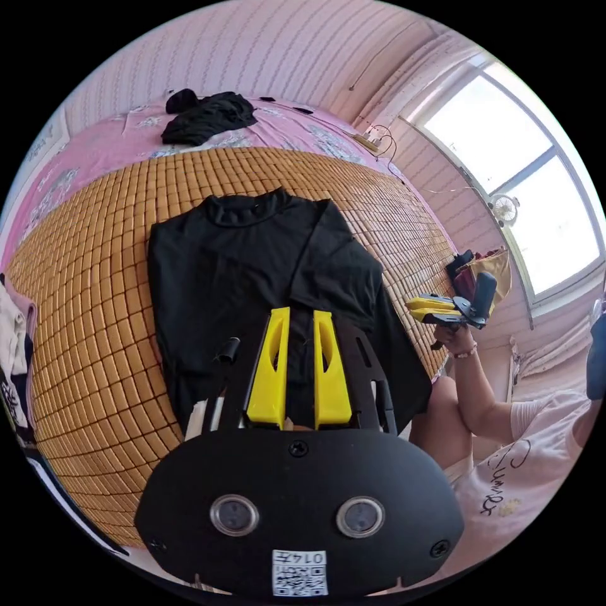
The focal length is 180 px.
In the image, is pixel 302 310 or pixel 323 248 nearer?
pixel 302 310

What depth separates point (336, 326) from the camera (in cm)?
10.5

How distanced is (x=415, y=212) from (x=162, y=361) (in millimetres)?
1094

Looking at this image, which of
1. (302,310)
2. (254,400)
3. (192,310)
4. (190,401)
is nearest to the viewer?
(254,400)

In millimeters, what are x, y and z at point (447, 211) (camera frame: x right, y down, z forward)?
(1277, -873, 1135)

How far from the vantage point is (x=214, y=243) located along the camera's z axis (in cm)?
26.9

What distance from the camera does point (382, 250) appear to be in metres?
0.464

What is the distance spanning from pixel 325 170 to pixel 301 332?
57.4cm

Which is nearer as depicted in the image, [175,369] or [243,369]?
[243,369]

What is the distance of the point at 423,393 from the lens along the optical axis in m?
0.362

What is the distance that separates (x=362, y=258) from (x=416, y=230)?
0.477 metres

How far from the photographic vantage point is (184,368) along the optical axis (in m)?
0.196

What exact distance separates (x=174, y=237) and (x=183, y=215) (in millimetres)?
55

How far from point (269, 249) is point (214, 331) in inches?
6.86

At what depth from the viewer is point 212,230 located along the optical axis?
10.75 inches

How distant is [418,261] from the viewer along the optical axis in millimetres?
544

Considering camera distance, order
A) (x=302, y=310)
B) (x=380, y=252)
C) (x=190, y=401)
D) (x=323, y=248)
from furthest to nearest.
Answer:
(x=380, y=252) > (x=323, y=248) > (x=302, y=310) > (x=190, y=401)

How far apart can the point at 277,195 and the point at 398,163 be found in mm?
1807

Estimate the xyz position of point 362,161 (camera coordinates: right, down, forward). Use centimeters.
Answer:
(29.6, -77.2, 70.7)

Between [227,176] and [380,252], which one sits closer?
[227,176]

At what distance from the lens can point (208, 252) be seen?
0.857ft

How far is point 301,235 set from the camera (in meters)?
0.355

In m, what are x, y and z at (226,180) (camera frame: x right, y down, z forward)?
(-0.184, -0.301, 0.328)
